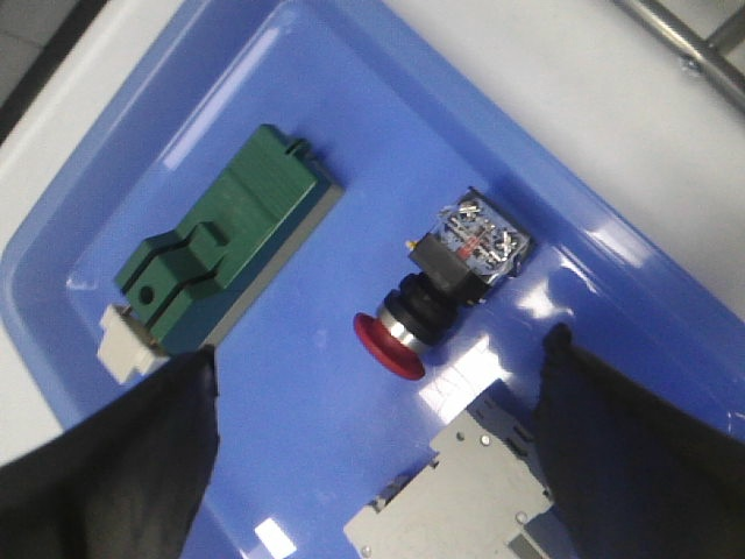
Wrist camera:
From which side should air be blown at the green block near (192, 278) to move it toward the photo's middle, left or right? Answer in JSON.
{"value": "left"}

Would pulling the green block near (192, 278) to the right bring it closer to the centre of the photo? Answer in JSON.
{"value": "yes"}

